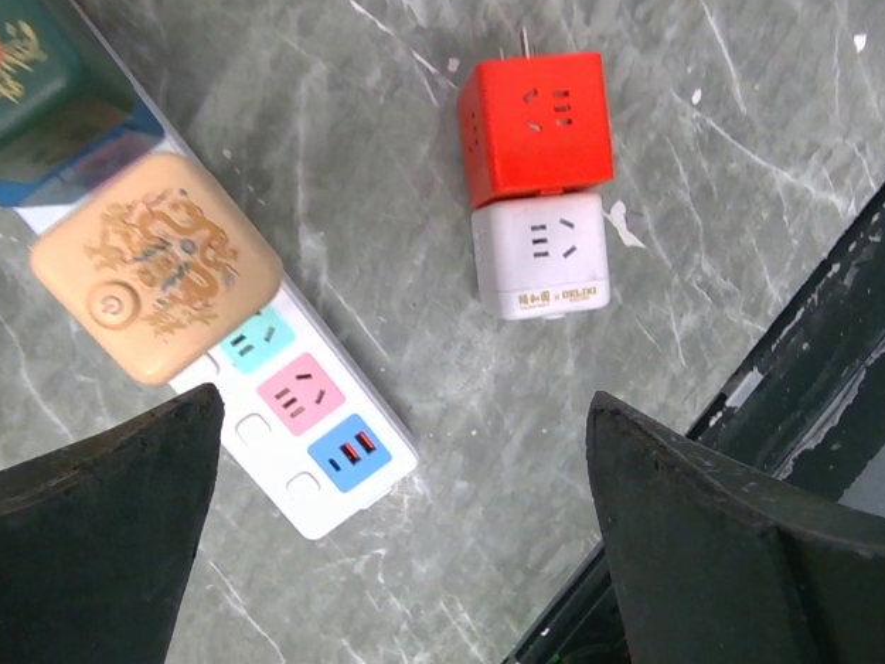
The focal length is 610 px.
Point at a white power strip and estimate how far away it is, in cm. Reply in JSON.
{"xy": [317, 443], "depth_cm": 32.5}
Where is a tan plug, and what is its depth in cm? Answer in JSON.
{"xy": [156, 268], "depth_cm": 18.4}
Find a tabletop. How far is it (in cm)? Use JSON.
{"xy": [708, 197], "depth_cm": 36.3}
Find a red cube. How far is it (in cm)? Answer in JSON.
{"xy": [537, 126], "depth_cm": 27.6}
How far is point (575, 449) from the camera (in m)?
0.384
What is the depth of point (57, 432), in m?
0.334
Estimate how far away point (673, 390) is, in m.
0.386
